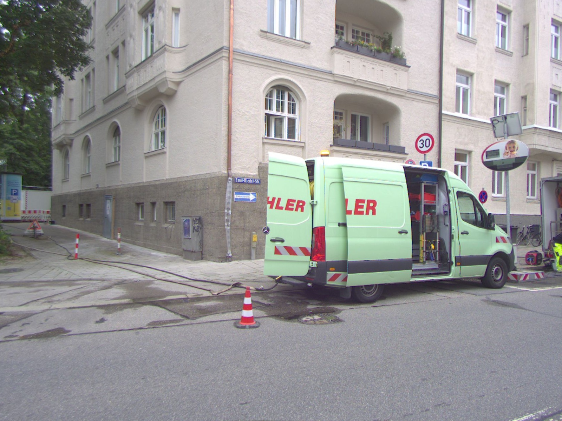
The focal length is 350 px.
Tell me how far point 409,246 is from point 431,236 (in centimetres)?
149

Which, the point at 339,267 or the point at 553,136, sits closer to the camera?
the point at 339,267

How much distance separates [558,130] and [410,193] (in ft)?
55.6

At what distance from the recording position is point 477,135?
680 inches

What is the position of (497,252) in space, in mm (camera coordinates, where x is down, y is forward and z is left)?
(941, 8324, -5037)

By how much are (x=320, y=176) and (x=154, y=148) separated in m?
10.3

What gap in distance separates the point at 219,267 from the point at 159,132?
8.06 metres

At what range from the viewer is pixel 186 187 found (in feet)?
40.6

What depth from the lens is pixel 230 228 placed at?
441 inches

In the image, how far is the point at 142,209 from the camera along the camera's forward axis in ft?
48.9

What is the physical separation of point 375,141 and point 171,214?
858 centimetres

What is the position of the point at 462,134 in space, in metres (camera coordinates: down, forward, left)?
(-3.43, 16.77, -8.54)

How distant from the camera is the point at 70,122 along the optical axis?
913 inches

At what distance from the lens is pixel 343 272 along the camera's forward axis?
6152mm

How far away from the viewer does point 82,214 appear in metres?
21.2

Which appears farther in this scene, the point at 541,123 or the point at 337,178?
the point at 541,123

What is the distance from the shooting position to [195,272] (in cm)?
905

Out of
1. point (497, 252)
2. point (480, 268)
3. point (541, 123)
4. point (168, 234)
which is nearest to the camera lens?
point (480, 268)

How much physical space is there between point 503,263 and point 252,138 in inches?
308

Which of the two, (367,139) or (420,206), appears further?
(367,139)

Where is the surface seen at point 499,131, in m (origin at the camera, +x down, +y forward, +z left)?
(-2.12, 9.96, -6.07)

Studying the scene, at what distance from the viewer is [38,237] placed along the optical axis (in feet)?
54.6

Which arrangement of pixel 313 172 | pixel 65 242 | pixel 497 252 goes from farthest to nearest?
pixel 65 242 > pixel 497 252 > pixel 313 172
